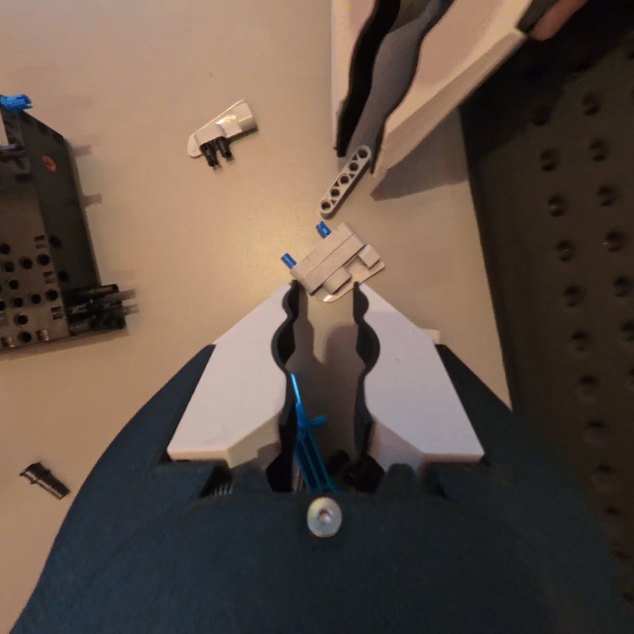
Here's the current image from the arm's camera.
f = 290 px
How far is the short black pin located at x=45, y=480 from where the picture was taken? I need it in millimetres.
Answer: 158 mm
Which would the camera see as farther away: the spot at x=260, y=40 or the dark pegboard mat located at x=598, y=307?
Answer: the spot at x=260, y=40
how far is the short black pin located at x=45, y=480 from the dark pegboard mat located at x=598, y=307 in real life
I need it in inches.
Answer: 11.4 in
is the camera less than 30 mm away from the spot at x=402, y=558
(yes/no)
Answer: no
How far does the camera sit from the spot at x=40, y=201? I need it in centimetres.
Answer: 13.4 cm
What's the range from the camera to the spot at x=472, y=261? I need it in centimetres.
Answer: 15.2 cm
